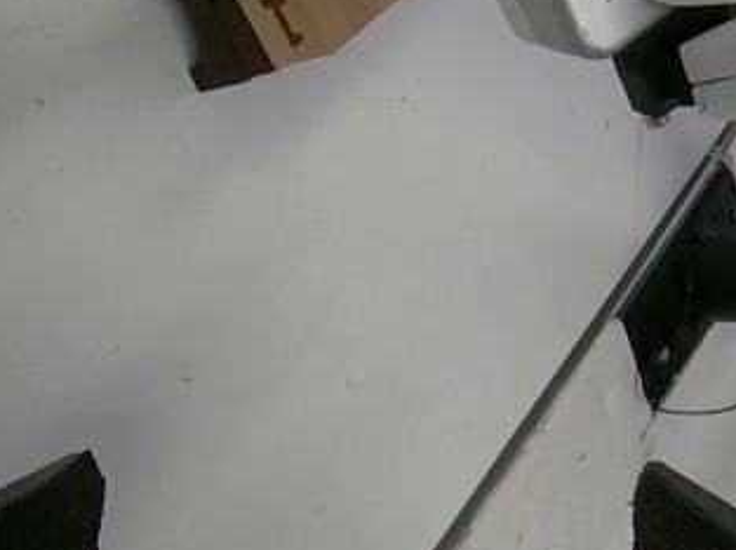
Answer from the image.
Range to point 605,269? Approximately 589 mm
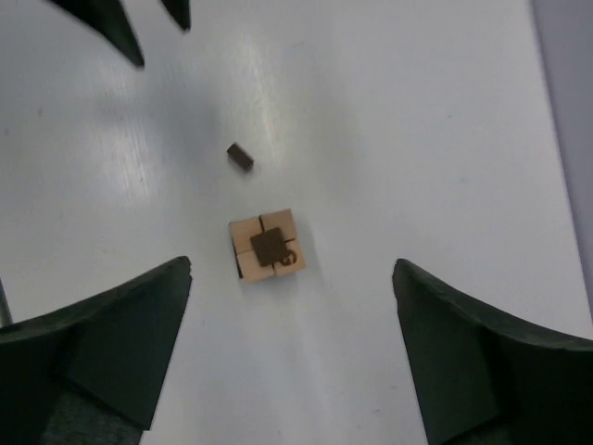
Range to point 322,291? Approximately 442 mm
